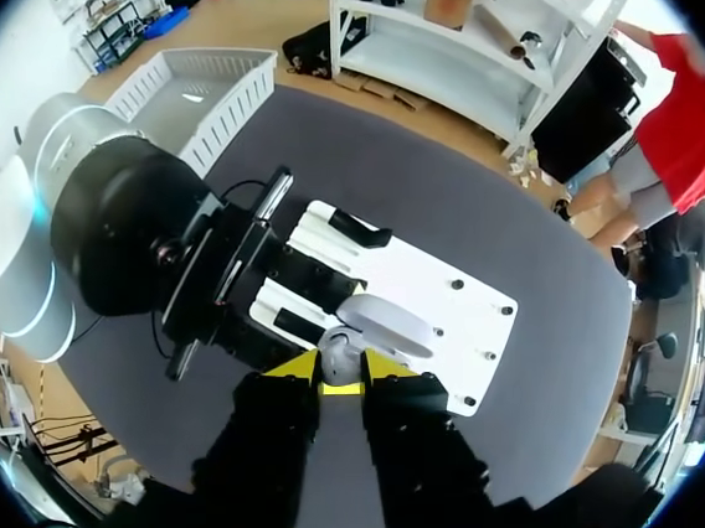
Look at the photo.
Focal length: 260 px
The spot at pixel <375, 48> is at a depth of 1.21 m.
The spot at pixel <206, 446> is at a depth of 0.24 m.
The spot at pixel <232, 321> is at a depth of 0.12 m.
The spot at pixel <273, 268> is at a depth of 0.13 m.
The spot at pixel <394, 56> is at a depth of 1.20 m.
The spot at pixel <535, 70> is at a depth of 0.69 m.
